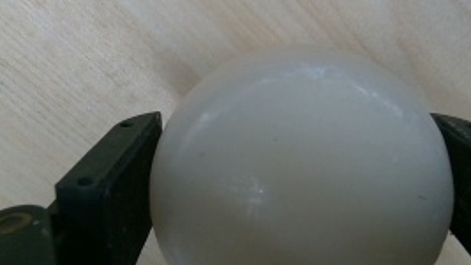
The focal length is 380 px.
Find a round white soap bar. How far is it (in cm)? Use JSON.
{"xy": [300, 198], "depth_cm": 7.7}
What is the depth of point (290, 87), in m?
0.074
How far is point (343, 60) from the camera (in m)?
0.079
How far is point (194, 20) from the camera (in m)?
0.122
